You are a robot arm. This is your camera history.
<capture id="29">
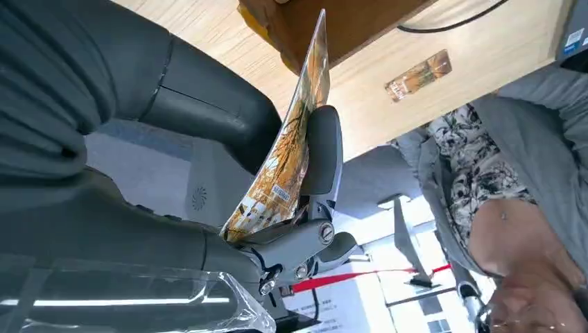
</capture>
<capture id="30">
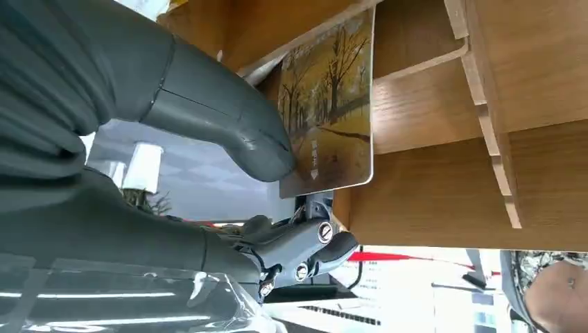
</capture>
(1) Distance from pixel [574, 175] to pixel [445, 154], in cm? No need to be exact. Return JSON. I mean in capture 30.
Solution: {"result_cm": 6}
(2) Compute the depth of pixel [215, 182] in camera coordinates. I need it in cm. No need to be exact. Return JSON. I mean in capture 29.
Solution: {"result_cm": 116}
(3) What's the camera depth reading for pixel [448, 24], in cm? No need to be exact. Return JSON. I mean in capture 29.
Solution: {"result_cm": 34}
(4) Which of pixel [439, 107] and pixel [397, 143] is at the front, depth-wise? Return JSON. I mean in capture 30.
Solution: {"result": "pixel [439, 107]"}
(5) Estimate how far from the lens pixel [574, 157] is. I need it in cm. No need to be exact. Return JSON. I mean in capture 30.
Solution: {"result_cm": 14}
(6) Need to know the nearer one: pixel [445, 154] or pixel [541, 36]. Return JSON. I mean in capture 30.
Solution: {"result": "pixel [541, 36]"}
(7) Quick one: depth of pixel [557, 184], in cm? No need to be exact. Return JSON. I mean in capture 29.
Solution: {"result_cm": 53}
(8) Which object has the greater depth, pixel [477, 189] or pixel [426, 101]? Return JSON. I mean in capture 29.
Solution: {"result": "pixel [477, 189]"}
